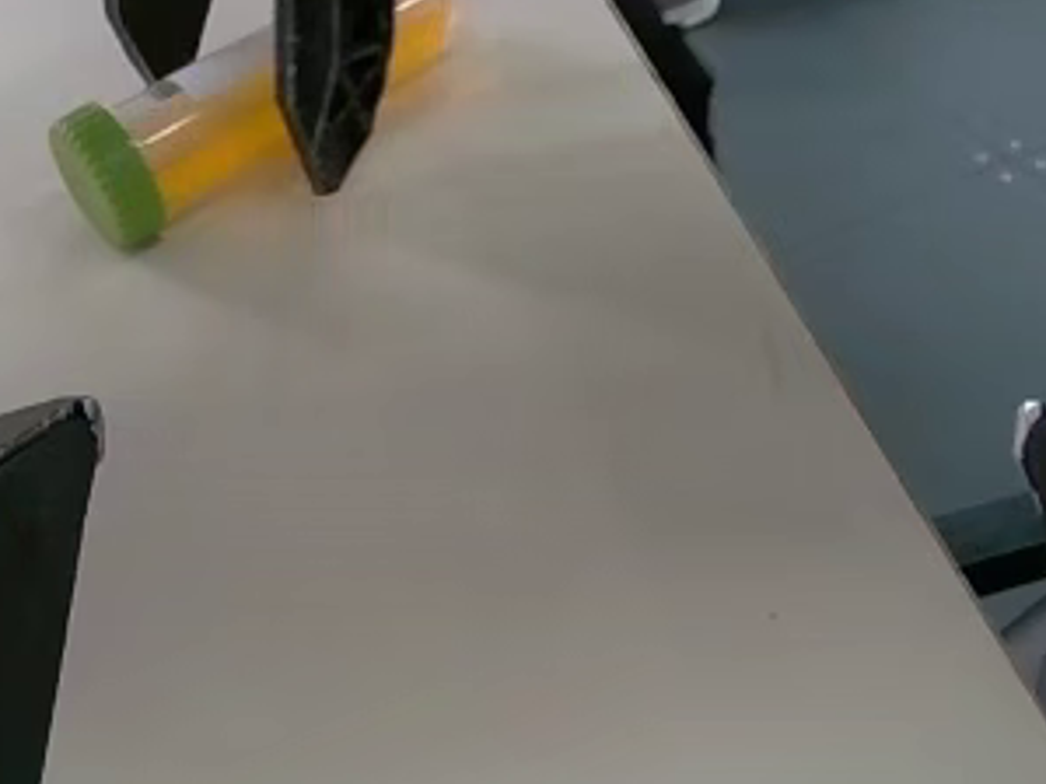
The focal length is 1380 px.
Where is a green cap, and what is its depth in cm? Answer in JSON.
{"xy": [106, 173], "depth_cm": 32.8}
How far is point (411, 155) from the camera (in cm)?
34.9
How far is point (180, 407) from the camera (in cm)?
30.1
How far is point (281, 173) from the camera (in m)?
0.35
